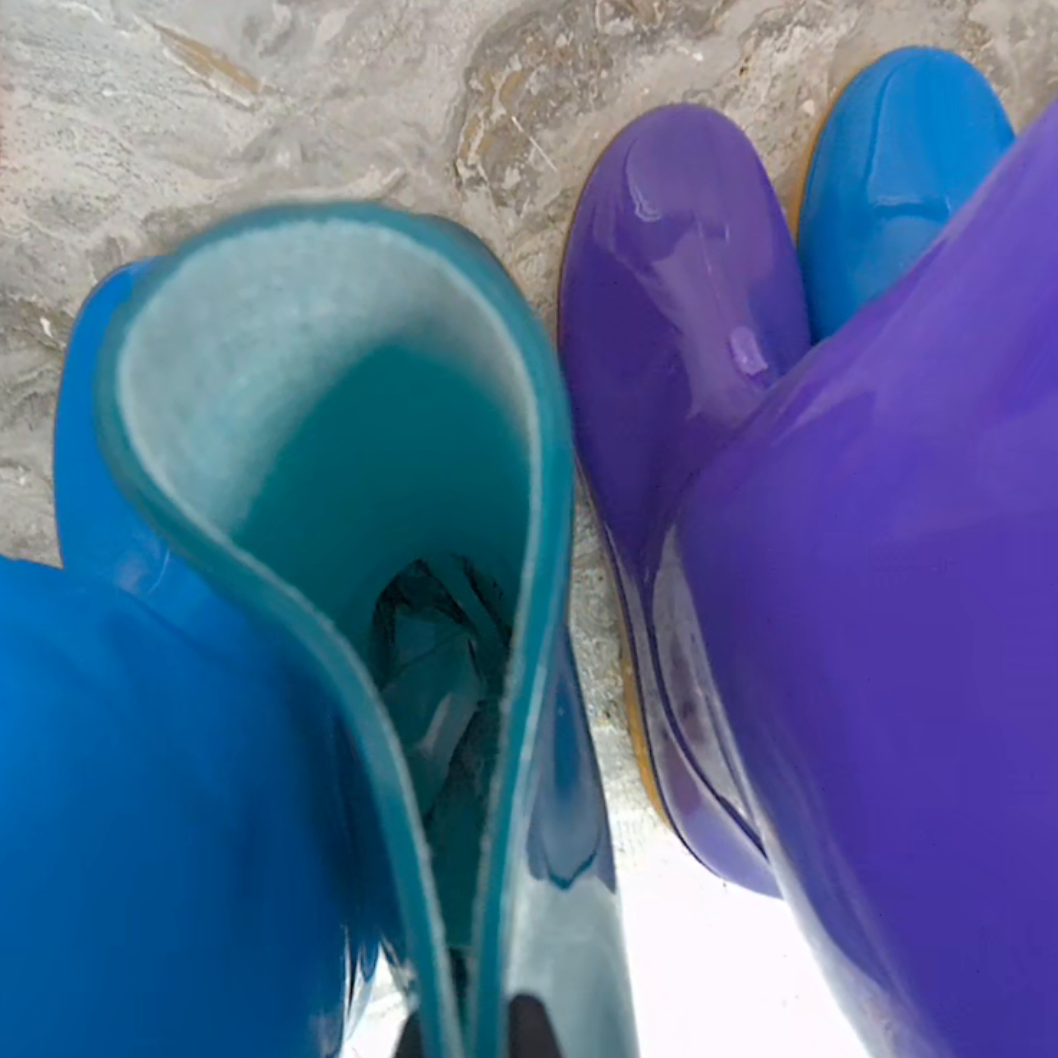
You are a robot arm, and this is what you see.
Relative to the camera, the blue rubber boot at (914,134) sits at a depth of 32.3 cm.
